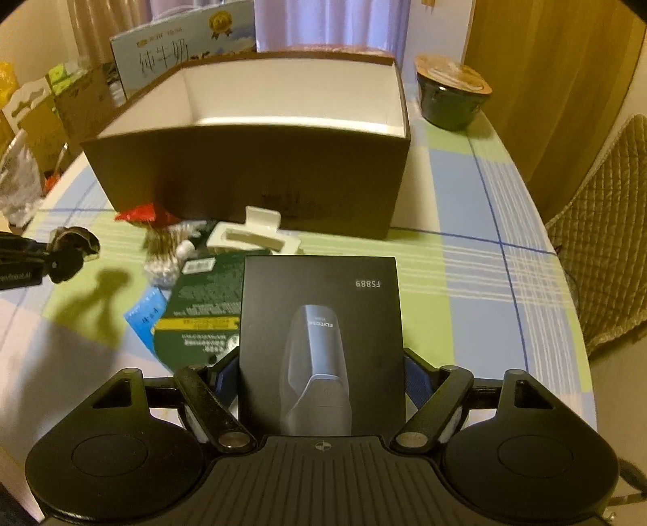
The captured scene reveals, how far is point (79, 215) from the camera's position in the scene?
0.33 metres

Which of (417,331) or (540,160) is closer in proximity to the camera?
(417,331)

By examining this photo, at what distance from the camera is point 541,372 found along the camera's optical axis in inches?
8.49

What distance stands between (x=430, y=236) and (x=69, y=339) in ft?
1.31

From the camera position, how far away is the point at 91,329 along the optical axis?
0.781 feet

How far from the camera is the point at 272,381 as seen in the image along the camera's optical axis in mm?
115

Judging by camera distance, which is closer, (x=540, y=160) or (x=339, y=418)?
(x=339, y=418)

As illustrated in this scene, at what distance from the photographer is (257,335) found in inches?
4.84

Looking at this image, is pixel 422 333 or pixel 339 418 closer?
pixel 339 418

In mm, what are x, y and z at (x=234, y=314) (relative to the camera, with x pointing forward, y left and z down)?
(213, 63, 25)

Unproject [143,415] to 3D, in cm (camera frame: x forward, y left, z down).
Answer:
(5.9, 4.3, 3.3)

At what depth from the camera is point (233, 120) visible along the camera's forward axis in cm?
44.4

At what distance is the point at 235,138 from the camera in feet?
0.72

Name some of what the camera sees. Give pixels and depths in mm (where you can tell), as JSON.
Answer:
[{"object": "black shaver box", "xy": [322, 324], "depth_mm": 123}, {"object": "white plastic holder", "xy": [255, 239], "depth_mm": 272}, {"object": "quilted chair", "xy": [603, 227]}, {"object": "dark bowl", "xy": [451, 99], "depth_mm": 370}, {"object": "big brown box", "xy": [251, 178], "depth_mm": 256}, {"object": "blue packet", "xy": [146, 320], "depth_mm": 240}]

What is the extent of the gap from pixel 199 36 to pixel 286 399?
588mm

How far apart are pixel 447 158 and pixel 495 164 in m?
0.09

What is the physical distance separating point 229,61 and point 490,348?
504mm

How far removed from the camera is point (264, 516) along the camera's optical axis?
1.46 inches
